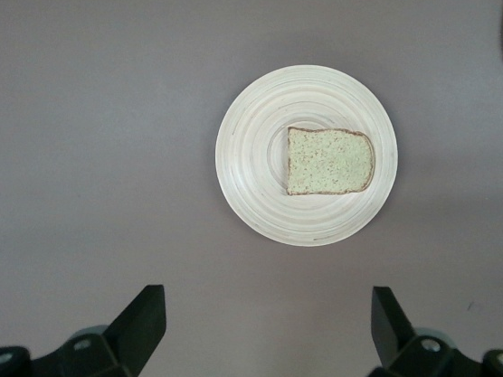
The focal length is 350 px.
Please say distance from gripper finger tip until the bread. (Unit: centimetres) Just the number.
44.0
